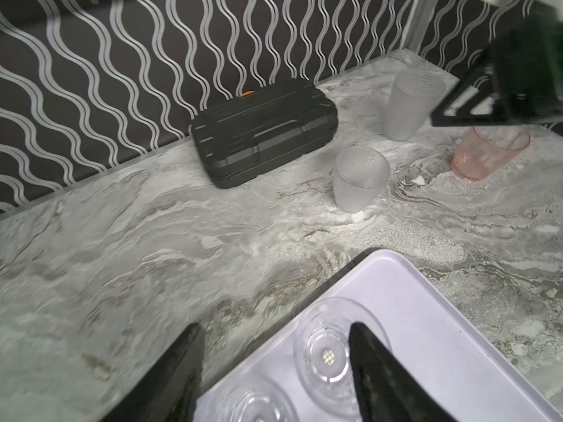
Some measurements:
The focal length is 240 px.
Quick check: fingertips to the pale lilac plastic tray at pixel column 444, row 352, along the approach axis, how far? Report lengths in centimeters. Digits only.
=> 10.7
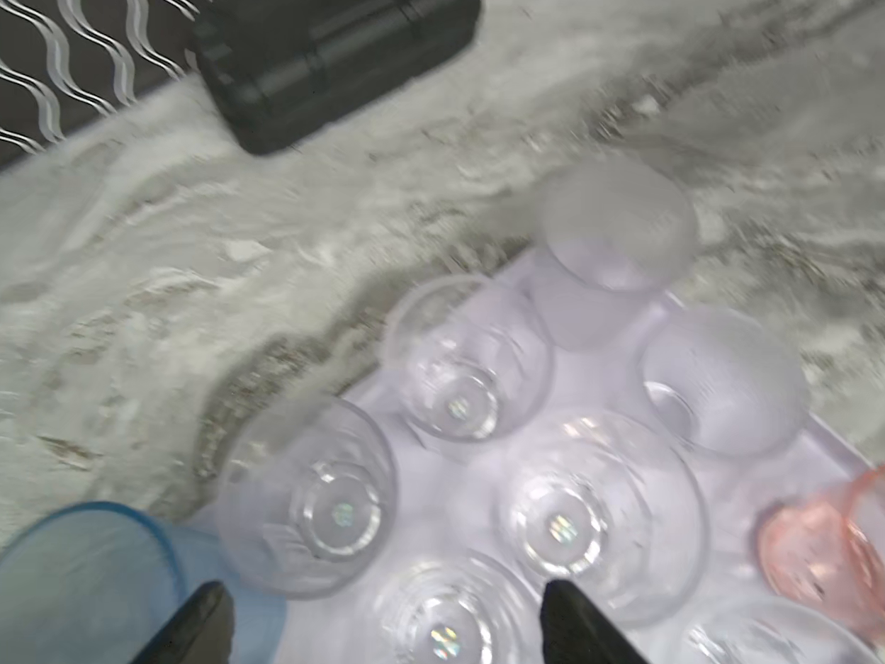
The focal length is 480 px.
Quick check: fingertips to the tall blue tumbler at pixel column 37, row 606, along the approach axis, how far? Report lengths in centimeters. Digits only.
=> 4.7
